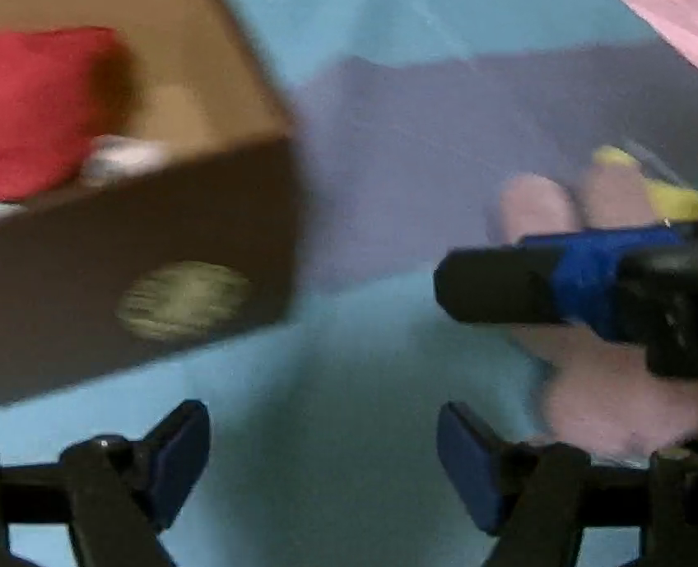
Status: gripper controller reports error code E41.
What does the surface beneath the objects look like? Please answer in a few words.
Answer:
Light blue with a greyish-purple area
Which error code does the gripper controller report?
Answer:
The gripper controller reports error code E41.
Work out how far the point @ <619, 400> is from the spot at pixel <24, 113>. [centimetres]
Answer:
29.2 centimeters
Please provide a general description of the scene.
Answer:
An open brown box with an oval mark on its side stands at the left, holding a red item and something whitish. At the right, a black and blue device partly covers a soft-looking pinkish-tan object, with something yellow behind it. Dark gripper jaws extend into view from the bottom of the image.
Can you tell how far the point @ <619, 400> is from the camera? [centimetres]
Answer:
23.0 centimeters
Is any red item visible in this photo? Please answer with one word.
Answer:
Yes
